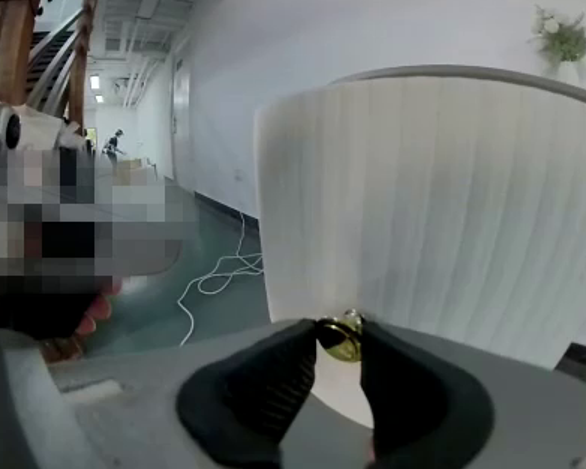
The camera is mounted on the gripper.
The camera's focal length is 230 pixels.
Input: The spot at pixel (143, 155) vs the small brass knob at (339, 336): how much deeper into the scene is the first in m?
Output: 5.44
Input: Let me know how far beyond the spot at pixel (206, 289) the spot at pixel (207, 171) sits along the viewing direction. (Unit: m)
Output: 1.16
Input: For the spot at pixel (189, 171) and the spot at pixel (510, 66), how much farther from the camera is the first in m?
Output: 2.43
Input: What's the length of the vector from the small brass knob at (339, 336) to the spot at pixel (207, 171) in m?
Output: 2.48
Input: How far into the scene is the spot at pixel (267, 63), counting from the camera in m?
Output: 1.22
